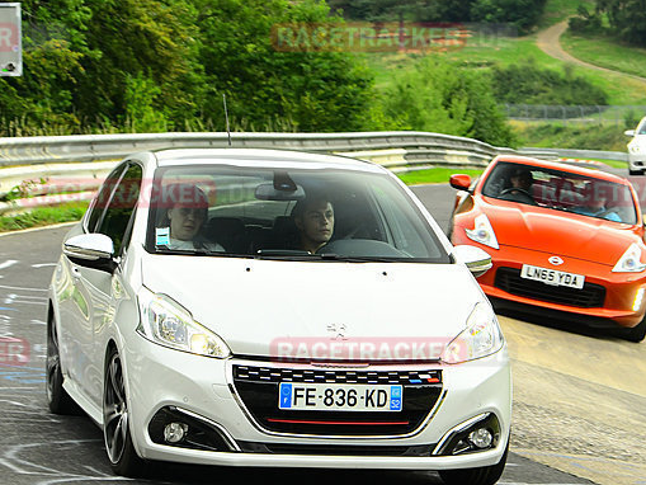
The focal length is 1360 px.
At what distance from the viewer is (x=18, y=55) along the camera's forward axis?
20501 millimetres

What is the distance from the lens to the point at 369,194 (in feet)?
23.6

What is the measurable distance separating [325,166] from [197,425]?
2.09 m

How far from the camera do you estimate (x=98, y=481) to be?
19.4 ft

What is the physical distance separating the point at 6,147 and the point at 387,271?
12468mm

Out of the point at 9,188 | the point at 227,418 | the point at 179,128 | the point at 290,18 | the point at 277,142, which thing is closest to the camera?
the point at 227,418

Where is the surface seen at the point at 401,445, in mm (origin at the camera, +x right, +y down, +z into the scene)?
(332, 854, 5753)

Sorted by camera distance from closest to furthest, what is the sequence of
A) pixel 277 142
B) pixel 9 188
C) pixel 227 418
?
pixel 227 418
pixel 9 188
pixel 277 142

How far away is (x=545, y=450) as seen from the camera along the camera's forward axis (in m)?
7.60

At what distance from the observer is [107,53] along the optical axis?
33.6 metres

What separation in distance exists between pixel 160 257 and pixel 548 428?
3.06 meters

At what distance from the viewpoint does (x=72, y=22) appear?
1198 inches

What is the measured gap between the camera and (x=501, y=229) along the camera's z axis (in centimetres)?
1291

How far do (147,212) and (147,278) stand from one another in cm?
66

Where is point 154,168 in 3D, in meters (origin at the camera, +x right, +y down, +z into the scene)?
(-0.87, -0.38, 7.08)

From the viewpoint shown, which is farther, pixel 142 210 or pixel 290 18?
pixel 290 18

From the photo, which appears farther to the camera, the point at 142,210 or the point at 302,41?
the point at 302,41

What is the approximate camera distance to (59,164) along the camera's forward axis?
19.3 meters

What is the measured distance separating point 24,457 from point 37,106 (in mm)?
24834

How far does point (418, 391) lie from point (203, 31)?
1579 inches

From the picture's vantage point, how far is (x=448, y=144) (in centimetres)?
3609

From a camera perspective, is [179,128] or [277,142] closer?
[277,142]

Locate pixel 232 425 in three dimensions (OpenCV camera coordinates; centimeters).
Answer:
(-37, 75, 563)
